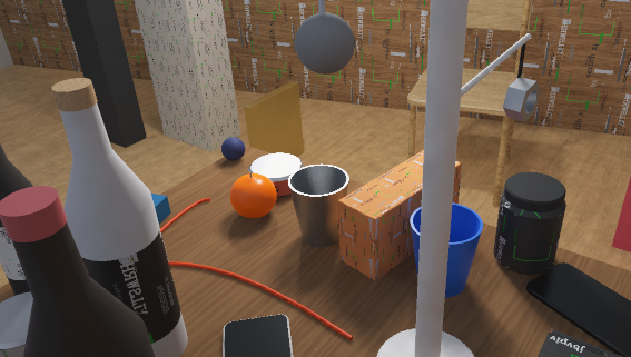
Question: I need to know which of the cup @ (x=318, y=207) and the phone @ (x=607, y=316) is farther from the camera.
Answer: The cup.

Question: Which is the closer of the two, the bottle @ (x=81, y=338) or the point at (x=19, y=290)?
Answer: The bottle @ (x=81, y=338).

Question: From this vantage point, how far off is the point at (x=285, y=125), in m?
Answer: 2.706 m.

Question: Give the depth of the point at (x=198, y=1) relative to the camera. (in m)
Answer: 2.616 m.

